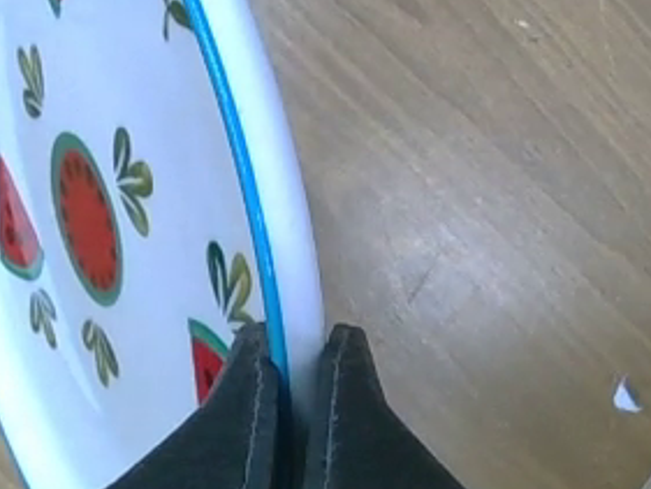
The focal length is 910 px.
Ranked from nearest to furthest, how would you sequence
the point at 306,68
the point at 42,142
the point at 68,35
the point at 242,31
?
1. the point at 242,31
2. the point at 68,35
3. the point at 42,142
4. the point at 306,68

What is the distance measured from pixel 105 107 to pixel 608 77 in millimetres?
220

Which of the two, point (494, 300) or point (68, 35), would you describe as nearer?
point (68, 35)

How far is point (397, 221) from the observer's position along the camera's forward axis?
34.2 centimetres

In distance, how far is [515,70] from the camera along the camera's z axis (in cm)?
34.1

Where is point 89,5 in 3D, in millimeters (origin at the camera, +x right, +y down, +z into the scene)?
(-48, -48, 183)

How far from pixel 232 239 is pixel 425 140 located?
19.5 centimetres

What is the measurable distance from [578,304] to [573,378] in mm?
29

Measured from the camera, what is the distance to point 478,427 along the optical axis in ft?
1.14

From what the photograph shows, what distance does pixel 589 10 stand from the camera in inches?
13.45

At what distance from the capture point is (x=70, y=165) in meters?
0.21

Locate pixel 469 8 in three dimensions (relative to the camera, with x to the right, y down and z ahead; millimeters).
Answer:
(54, -89, 339)

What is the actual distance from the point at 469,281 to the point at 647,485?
10.6cm

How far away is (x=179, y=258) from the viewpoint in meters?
0.18

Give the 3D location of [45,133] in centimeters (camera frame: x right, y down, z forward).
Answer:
(-6.9, -2.7, 22.4)

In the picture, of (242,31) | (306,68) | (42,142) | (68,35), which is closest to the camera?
(242,31)

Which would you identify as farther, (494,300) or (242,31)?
(494,300)

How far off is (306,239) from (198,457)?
1.62 inches

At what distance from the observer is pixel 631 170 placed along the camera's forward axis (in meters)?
0.35

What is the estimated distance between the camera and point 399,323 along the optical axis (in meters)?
0.34

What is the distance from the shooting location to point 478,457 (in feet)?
1.14

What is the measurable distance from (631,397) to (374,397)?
0.875 feet

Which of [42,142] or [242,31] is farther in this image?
[42,142]
